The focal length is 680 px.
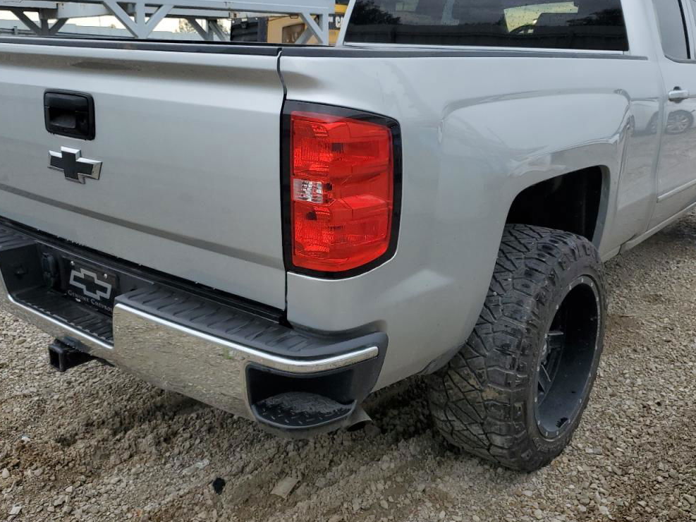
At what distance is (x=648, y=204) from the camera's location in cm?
311

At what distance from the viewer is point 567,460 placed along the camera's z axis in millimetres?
2560

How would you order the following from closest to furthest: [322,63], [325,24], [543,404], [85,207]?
[322,63]
[85,207]
[543,404]
[325,24]

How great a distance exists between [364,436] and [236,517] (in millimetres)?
618

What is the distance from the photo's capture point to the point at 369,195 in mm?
1634

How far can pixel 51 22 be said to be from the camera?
27.8 feet

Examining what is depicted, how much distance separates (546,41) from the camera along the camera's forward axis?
3291 mm

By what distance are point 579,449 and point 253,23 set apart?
1486 cm

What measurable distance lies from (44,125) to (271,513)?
1445 millimetres

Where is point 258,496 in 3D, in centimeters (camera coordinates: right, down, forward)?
(-30, 80, 235)

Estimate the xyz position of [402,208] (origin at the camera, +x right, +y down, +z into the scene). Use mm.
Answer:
(136, -131, 1682)

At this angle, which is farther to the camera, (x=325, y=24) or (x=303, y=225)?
(x=325, y=24)

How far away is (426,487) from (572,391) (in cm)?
67

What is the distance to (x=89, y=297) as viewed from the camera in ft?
7.35

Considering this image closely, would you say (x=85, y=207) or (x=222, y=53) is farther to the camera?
(x=85, y=207)

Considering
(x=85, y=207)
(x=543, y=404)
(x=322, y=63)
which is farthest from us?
(x=543, y=404)

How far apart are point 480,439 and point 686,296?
8.56 feet

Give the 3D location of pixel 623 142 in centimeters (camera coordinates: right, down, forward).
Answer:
(109, -47, 263)

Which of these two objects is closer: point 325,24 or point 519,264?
point 519,264

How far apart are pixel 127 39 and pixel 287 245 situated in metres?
1.24

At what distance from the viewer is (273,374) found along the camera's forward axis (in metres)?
1.67

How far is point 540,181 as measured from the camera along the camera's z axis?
2.20 m

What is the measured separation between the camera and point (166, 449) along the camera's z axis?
2608mm
